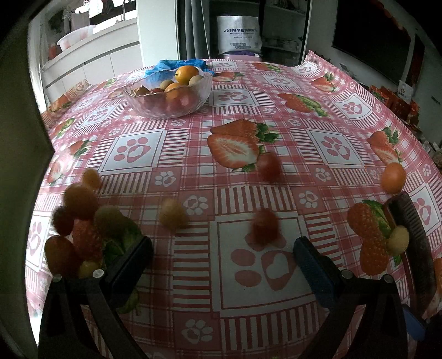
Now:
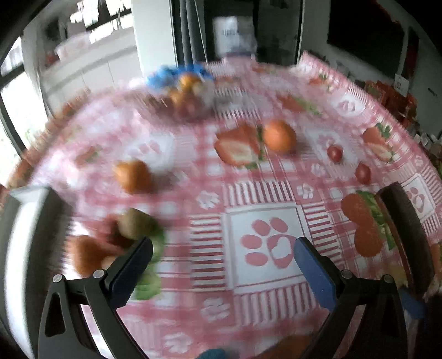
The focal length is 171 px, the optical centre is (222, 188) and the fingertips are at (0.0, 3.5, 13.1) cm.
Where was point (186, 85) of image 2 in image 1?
[183, 78]
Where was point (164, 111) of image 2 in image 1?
[157, 104]
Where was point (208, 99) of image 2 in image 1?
[206, 93]
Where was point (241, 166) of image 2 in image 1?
[236, 167]
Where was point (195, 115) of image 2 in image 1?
[190, 109]
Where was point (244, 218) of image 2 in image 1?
[237, 229]
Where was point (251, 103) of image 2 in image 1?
[252, 100]
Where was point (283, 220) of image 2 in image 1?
[282, 233]
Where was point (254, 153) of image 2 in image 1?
[253, 154]
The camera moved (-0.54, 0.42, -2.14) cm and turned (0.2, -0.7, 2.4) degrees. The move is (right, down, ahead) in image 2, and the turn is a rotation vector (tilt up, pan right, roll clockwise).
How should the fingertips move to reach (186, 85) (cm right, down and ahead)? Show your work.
Match in image 1: (183, 78)
Lens distortion: too large to triangulate
Depth by eye ≈ 22.6 cm
Right of the camera ≈ -5.6 cm
Down from the camera ≈ -16.1 cm
From the fingertips = (right, down, depth) - fingertips = (-5.6, -16.1, 22.6) - (0.0, 3.5, 13.1) = (-5.6, -19.6, 9.5) cm
Between the fingers? no
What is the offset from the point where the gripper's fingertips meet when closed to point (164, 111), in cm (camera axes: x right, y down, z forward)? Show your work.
Match in image 1: (157, 104)
Lens distortion: too large to triangulate
Depth by eye ≈ 19.8 cm
Right of the camera ≈ -7.6 cm
Down from the camera ≈ -10.2 cm
From the fingertips = (right, down, depth) - fingertips = (-7.6, -10.2, 19.8) - (0.0, 3.5, 13.1) = (-7.6, -13.7, 6.7) cm
Between the fingers? no
